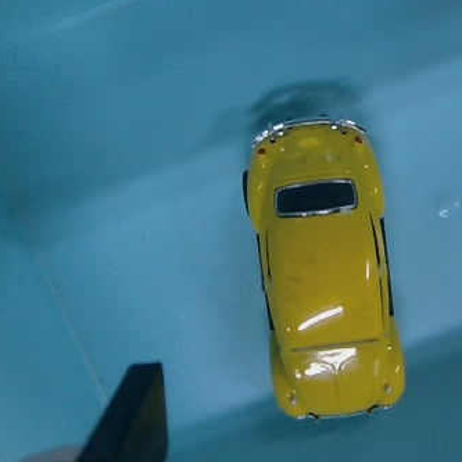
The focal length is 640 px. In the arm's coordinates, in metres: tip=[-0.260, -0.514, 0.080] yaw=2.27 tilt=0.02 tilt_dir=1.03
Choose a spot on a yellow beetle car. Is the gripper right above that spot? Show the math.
Yellow beetle car: at (311, 182)
Where the gripper would land: (346, 307)
Offset right in the image ≈ -0.011 m
Offset up in the image ≈ 0.040 m
Image right, in the arm's axes = (cos(yaw), sin(yaw)) = (cos(2.27), sin(2.27)) = (-0.644, 0.765)
Image up, in the arm's axes = (-sin(yaw), cos(yaw)) = (-0.765, -0.644)
Move = offset right × image right + offset up × image up = -0.011 × (-0.644, 0.765) + 0.040 × (-0.765, -0.644) = (-0.024, -0.034) m
Goal = tip + move = (-0.260, -0.514) + (-0.024, -0.034) = (-0.284, -0.548) m
Length of the move = √((-0.024)² + (-0.034)²) = 0.042 m
Lined up (within 0.02 m)? 0.042 ≥ 0.02, so no
